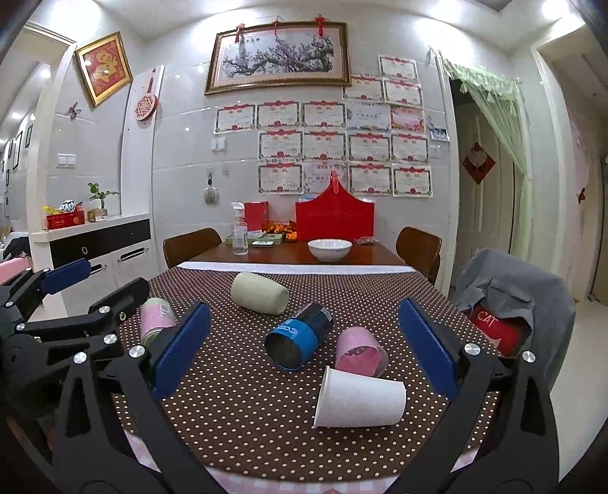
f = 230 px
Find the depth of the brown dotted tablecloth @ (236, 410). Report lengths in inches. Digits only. 8.4
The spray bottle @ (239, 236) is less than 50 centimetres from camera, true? No
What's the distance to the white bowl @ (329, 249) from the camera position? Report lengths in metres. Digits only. 0.831
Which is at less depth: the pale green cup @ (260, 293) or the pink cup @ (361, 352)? pink cup
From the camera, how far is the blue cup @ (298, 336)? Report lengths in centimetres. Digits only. 29.9
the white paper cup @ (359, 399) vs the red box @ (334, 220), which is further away red box
